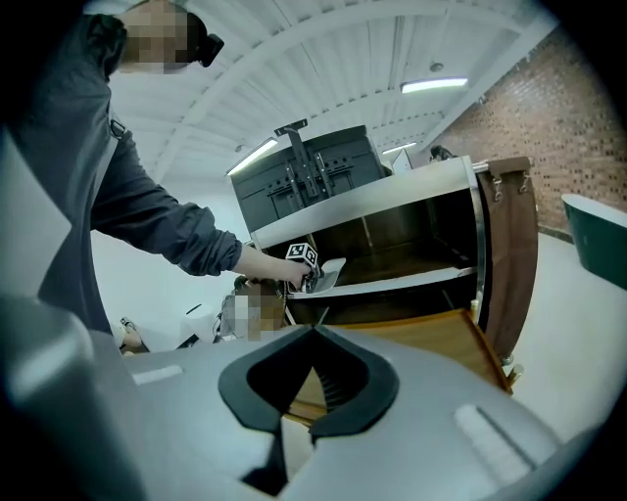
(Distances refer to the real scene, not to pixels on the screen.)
> Any idea how far the spot at 316,167 is from the spot at 414,180?
around 80.0 centimetres
> Does the spot at 414,180 or the spot at 219,178 sit farther from the camera?
the spot at 219,178
> Could you work out the distance between the spot at 299,154 and the spot at 424,344?
around 119.8 centimetres
> Work out whether the spot at 243,122 or the spot at 299,154 is the more distant one.
the spot at 243,122
> the spot at 316,167 vs the spot at 424,344, which is further away
the spot at 316,167
> What's the depth of the spot at 399,312 in this frame?
around 70.9 centimetres
> How far off is the spot at 219,178 from the spot at 399,312?
around 390.0 centimetres
